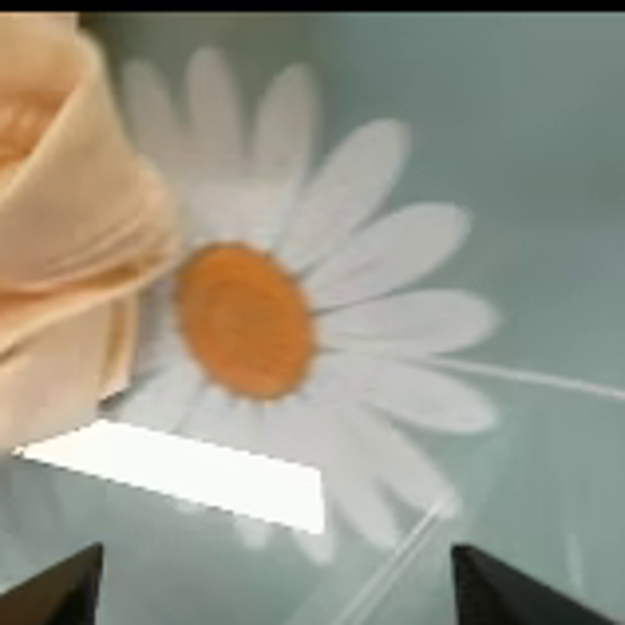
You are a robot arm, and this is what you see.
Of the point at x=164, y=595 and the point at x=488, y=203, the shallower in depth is the point at x=488, y=203.
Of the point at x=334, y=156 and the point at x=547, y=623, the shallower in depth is the point at x=547, y=623.
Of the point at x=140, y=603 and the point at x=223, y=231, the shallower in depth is the point at x=223, y=231.
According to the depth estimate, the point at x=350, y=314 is 0.213 m from the camera.
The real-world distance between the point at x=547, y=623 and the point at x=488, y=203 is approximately 0.083 m.
